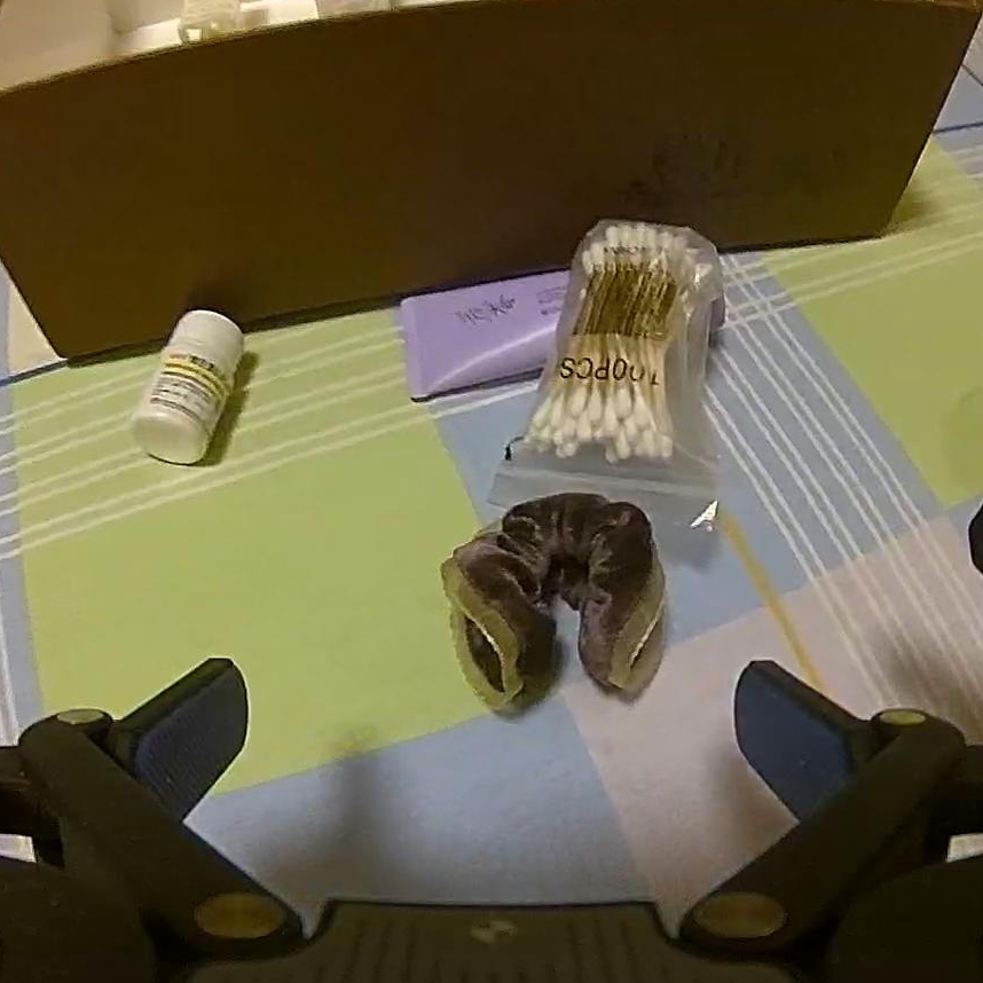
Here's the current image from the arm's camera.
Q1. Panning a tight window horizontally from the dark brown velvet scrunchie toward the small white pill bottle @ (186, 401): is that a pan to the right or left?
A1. Left.

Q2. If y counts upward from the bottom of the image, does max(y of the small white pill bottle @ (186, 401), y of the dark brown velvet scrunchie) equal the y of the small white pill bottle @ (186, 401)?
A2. Yes.

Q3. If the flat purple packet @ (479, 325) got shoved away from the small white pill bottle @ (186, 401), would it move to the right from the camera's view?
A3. Yes.

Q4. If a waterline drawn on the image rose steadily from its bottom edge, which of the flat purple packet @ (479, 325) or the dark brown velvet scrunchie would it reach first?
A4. The dark brown velvet scrunchie.

